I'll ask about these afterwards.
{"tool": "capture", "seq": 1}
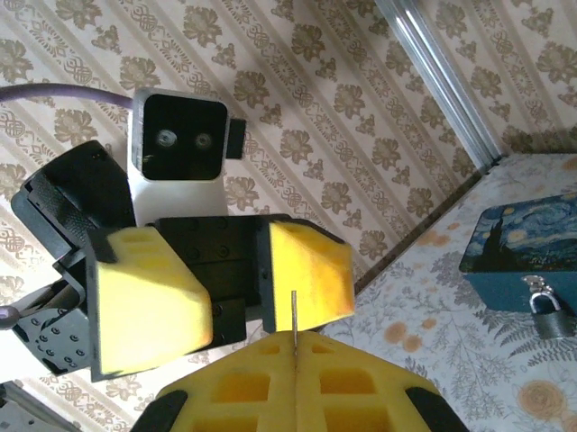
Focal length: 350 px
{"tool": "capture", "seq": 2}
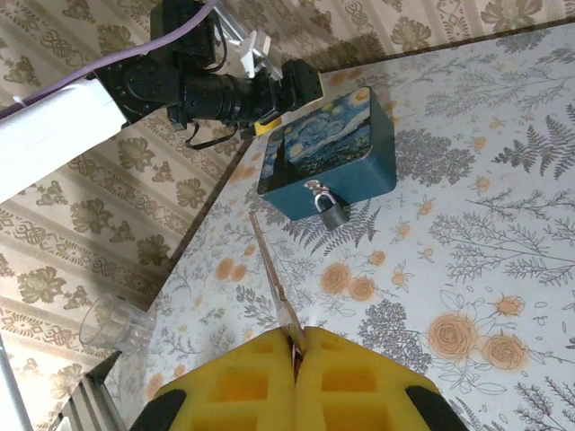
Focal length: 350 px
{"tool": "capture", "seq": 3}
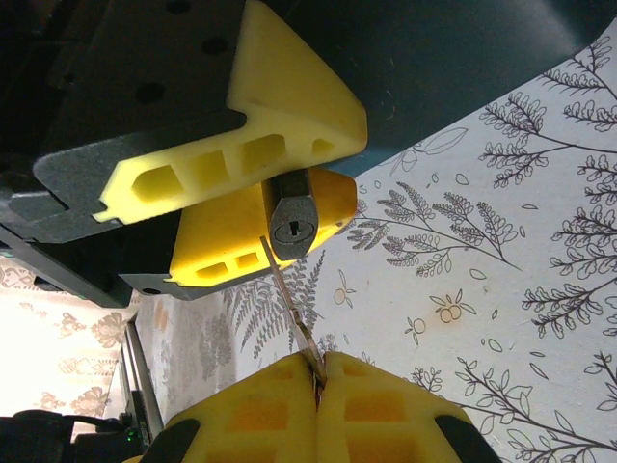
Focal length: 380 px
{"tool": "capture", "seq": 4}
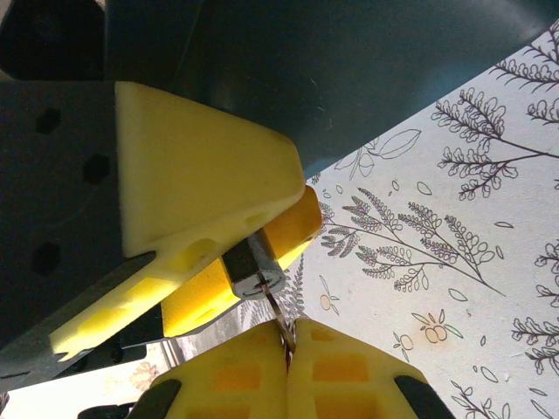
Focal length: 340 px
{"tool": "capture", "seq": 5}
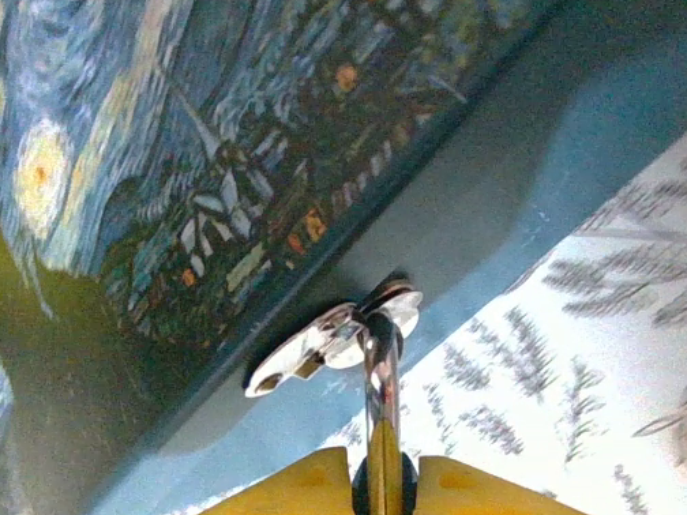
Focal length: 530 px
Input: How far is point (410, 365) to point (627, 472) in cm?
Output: 5.5cm.
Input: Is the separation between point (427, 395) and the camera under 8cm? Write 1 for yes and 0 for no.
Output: 0
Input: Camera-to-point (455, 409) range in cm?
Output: 13.1cm.
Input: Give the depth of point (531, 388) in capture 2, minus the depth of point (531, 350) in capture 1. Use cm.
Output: -13.0cm.
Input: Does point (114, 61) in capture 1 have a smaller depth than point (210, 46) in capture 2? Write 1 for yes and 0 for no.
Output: 0
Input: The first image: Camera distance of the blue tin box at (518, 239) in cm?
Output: 42.3cm.
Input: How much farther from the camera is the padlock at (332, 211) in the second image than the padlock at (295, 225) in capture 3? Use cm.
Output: 35.0cm.
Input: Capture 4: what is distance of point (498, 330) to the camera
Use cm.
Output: 9.8cm.
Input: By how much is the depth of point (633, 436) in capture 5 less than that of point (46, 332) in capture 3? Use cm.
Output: 52.4cm.
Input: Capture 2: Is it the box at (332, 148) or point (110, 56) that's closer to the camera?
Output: Point (110, 56).
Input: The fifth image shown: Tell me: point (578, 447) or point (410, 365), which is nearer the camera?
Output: Point (578, 447).
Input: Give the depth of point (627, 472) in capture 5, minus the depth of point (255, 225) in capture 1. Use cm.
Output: -9.0cm.
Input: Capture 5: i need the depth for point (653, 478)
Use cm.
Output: 10.3cm.
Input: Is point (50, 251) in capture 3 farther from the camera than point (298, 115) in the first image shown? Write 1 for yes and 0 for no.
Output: 0
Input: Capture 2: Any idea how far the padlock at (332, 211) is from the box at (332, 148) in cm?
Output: 7.9cm.
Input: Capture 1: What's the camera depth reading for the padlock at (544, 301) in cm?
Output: 38.6cm.
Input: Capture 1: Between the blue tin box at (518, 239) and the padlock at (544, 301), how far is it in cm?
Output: 7.6cm.
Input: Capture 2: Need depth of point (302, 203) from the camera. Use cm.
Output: 48.1cm.
